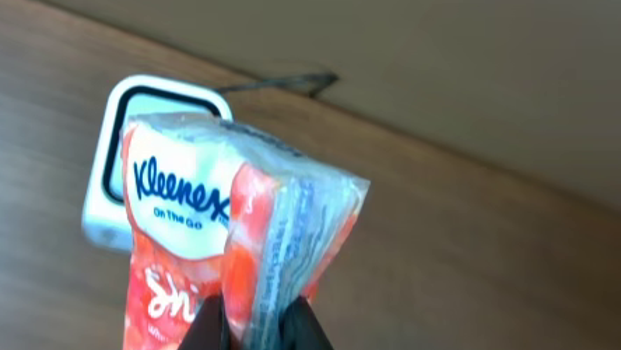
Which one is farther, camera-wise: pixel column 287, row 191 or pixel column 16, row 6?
Pixel column 16, row 6 is the more distant one.
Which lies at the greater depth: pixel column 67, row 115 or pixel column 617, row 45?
Pixel column 67, row 115 is deeper.
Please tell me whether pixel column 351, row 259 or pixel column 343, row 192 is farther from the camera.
Pixel column 351, row 259 lies farther out.
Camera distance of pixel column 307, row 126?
43.1 cm.
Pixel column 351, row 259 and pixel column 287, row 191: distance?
34.0 cm or so.
